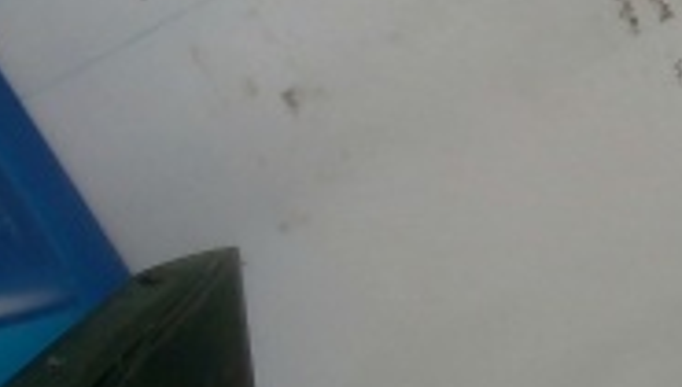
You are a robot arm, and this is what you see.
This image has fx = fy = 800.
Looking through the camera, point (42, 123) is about 11.1 in away.
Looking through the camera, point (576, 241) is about 10.6 in away.
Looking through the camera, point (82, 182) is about 11.1 in away.
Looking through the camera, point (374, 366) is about 11.0 in away.
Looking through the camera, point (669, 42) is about 10.4 in away.
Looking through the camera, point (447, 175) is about 10.7 in away.
